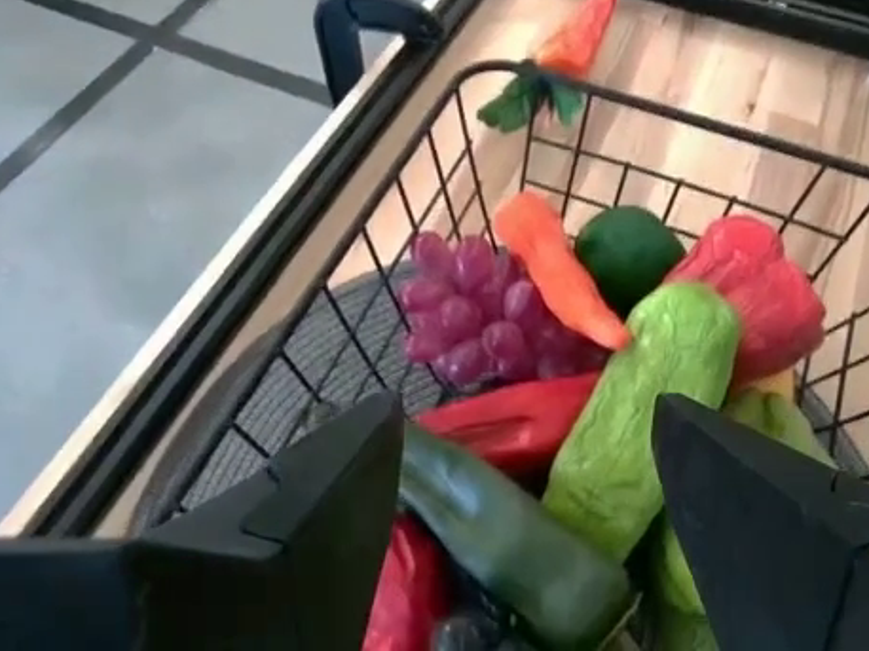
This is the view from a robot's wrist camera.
Q1. Along the gripper frame's vertical axis, how far is the cucumber at pixel (634, 424) from where the gripper points? Answer in a sentence.
A1. In the eye-in-hand camera, the up/down gap between the gripper's aim and the cucumber at pixel (634, 424) is 51 mm down.

Q2. Which way to the cucumber at pixel (634, 424) from the tool tip, left or right? Answer in a sentence.
A2. To grasp the cucumber at pixel (634, 424), the jaws have to slide right.

Q3. Would the cucumber at pixel (634, 424) remain out ahead of the end effector after it moves 50 mm forward?
A3. yep

